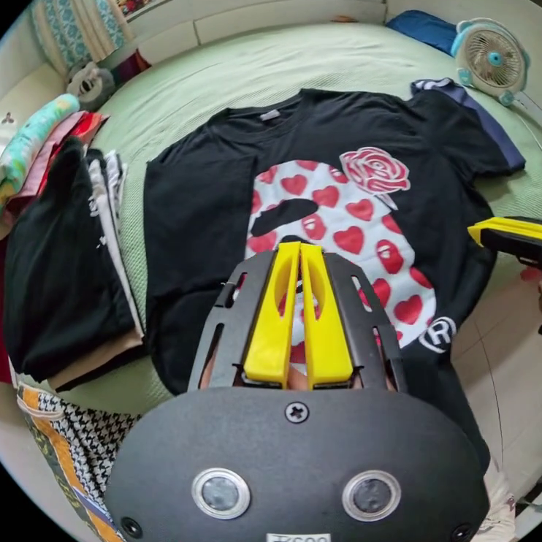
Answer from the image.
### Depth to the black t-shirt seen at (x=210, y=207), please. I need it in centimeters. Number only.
36.0

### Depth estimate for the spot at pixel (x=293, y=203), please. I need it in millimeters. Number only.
335

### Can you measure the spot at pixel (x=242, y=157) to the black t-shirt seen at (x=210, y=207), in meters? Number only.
0.126

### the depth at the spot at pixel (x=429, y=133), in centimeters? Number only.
29.2

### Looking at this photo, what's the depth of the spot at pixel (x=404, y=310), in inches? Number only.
10.2

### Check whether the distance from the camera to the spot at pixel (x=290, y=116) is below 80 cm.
yes

